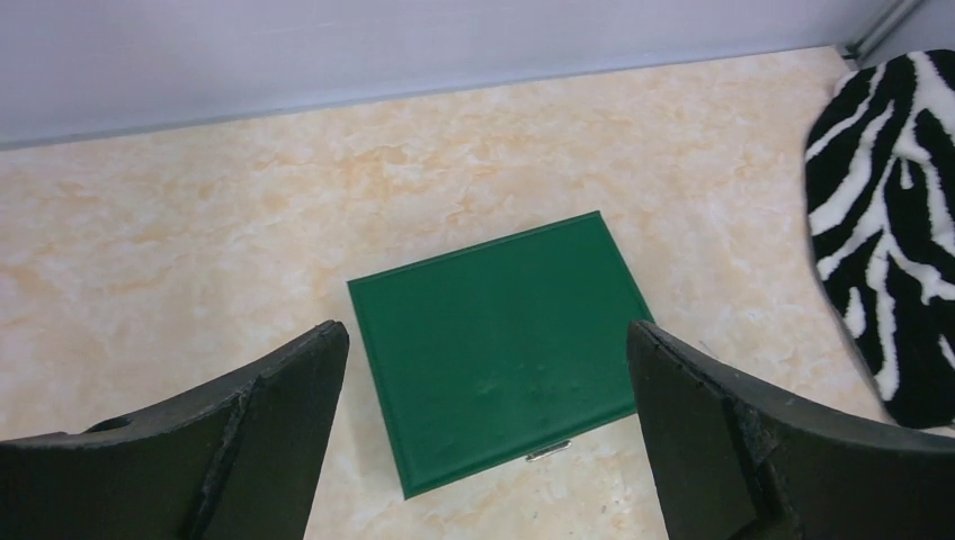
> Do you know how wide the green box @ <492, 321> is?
That'd be about 224 mm.
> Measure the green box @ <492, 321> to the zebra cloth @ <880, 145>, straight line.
523 mm or so.
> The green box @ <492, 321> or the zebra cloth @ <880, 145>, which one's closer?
The green box, by the look of it.
